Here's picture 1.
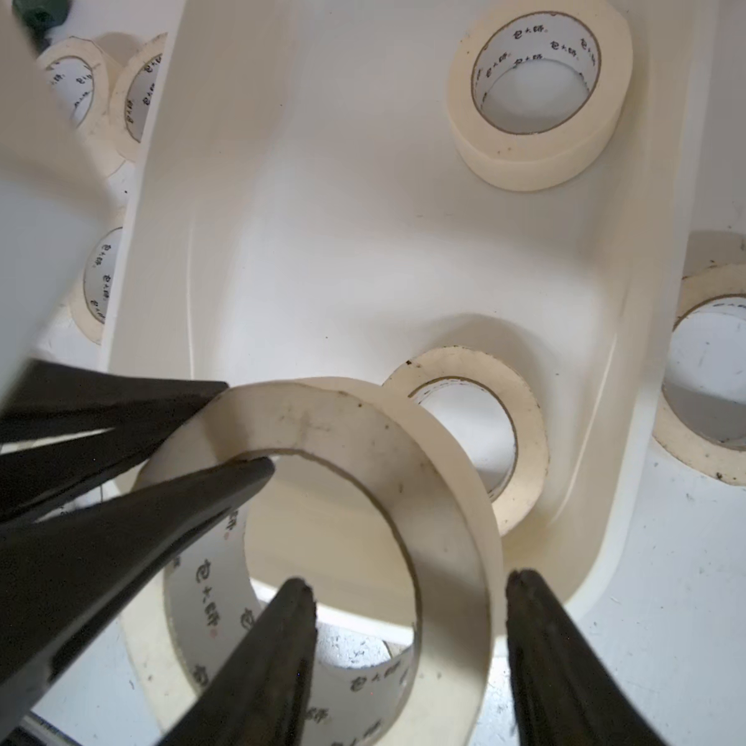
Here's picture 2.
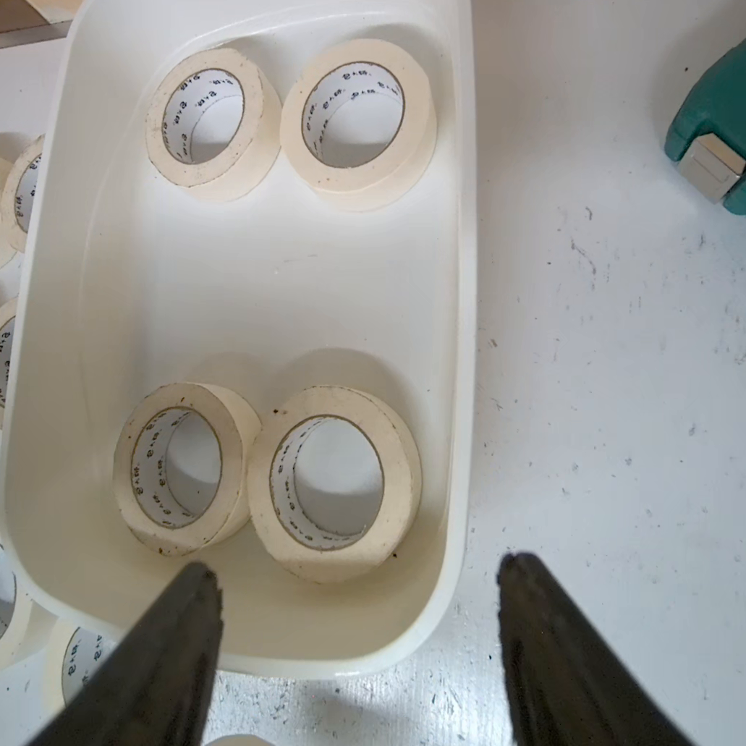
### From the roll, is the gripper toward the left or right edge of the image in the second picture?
Right

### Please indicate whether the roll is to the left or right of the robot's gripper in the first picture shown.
Right

